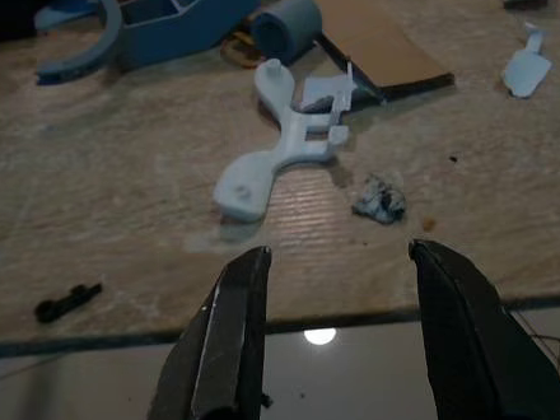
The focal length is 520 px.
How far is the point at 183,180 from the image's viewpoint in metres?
0.226

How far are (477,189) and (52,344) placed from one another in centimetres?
16.4

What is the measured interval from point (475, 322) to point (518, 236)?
4.64 inches

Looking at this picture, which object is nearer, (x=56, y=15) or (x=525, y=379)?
(x=525, y=379)

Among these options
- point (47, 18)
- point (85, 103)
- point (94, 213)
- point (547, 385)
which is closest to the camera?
point (547, 385)

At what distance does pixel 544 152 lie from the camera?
21.2 centimetres

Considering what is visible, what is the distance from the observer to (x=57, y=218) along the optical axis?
0.713 ft

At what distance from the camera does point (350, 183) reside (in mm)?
214

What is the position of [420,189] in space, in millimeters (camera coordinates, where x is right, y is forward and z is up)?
(56, 207, 8)

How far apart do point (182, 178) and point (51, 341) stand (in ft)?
0.268

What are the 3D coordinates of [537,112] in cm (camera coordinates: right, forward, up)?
(11.7, 23.1, 4.4)

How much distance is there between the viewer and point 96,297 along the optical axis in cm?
18.9

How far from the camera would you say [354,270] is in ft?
0.604

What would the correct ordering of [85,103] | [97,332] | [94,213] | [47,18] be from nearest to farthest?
1. [97,332]
2. [94,213]
3. [85,103]
4. [47,18]

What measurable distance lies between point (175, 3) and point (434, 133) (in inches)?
6.68

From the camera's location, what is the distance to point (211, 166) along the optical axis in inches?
9.08

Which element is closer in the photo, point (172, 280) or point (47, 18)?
point (172, 280)

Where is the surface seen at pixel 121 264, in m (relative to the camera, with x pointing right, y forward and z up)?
(-0.059, 0.197, -0.020)

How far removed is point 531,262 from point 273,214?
0.312 ft

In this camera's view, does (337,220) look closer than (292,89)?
Yes

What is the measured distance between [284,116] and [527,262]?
0.399 ft

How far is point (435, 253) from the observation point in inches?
3.98

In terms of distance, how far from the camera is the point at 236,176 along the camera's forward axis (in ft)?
0.711
